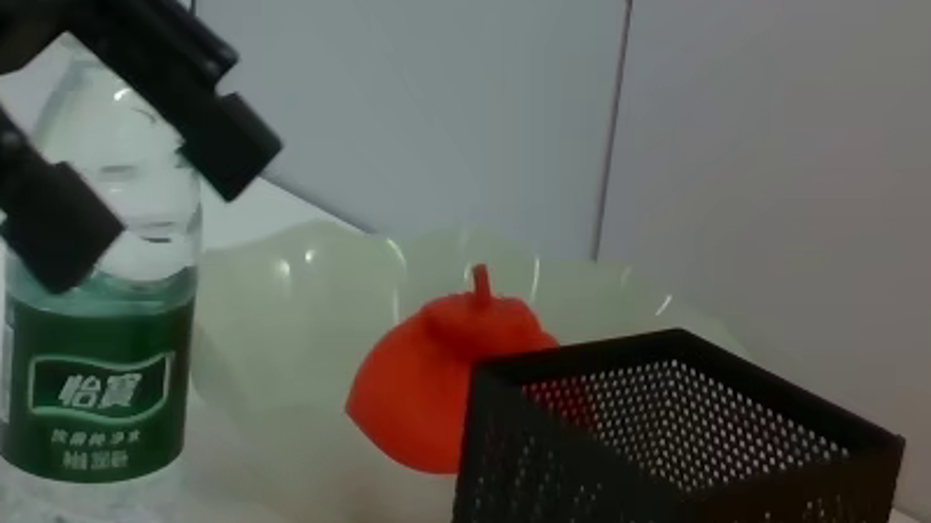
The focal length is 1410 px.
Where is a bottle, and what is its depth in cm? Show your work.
Position in the image: (99, 349)
Edges: (4, 300), (195, 315)
Span in pixels = √((195 − 4)² + (315 − 300)²) = 192 px
Real span ≈ 5.8 cm
Depth = focal length × real span ÷ span in pixels = 1410 × 5.8 ÷ 192 = 42.6 cm
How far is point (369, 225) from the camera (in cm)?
80.2
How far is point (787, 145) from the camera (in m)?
0.562
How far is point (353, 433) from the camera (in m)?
0.427
